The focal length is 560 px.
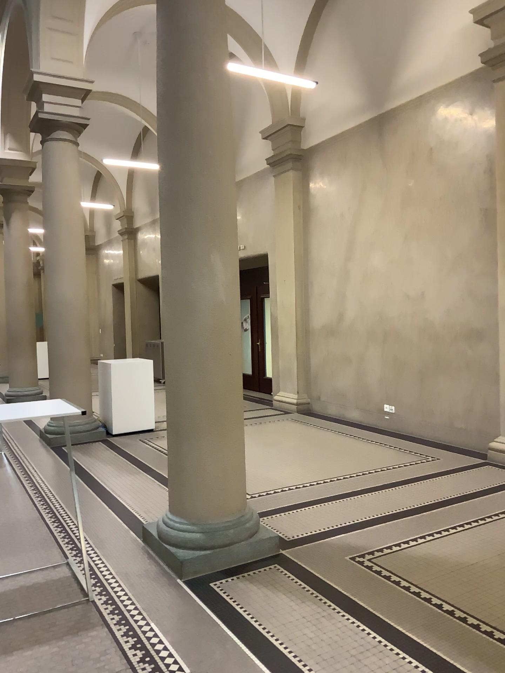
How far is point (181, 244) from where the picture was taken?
3.62m

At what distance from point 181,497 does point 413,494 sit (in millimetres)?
2185

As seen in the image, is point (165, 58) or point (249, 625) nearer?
point (249, 625)

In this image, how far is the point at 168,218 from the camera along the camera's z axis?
3.63 m

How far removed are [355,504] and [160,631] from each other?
2187 millimetres

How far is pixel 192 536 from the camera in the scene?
11.7ft

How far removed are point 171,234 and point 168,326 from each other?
60cm

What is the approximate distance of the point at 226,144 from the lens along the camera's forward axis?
371 centimetres

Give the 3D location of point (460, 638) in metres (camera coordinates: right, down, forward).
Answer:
(1.01, 1.50, 2.71)

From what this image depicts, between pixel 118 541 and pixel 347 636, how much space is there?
1.89 metres

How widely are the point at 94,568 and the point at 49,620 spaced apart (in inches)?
16.6

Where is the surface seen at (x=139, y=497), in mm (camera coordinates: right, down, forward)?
(-961, 1440, 4812)

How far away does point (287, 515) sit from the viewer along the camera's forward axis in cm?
436

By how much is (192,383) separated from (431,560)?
1888mm

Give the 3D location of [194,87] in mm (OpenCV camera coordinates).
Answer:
(-366, -1564, 3619)

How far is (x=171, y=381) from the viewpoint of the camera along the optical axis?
3.68m

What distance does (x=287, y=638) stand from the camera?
272cm

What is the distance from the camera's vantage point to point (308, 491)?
4906mm

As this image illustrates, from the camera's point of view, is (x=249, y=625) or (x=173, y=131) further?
(x=173, y=131)

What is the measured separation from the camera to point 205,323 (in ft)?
12.0
